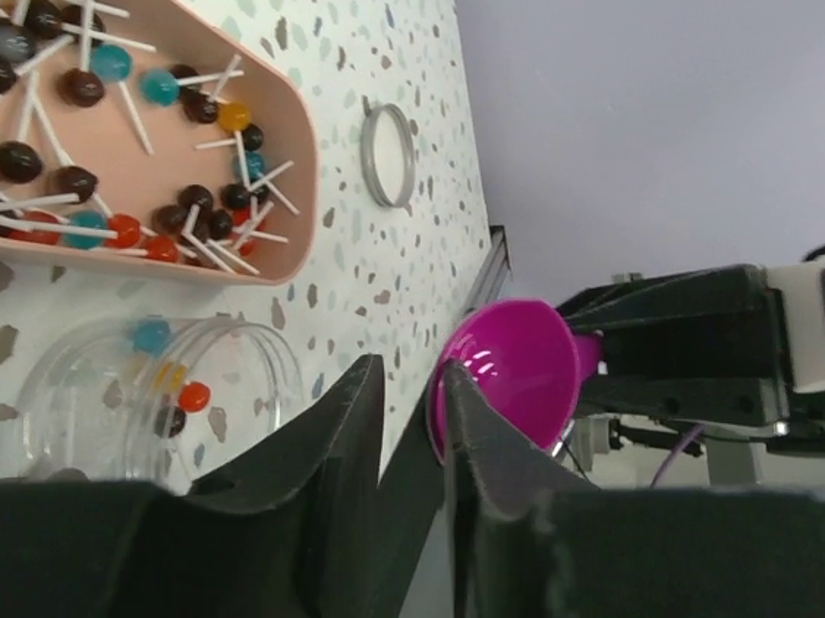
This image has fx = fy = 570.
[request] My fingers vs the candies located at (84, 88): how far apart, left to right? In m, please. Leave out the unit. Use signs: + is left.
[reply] +0.120
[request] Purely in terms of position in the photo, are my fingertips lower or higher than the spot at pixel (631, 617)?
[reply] higher
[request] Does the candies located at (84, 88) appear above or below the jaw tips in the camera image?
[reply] above
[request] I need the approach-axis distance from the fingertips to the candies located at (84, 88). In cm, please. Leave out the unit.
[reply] 10.5
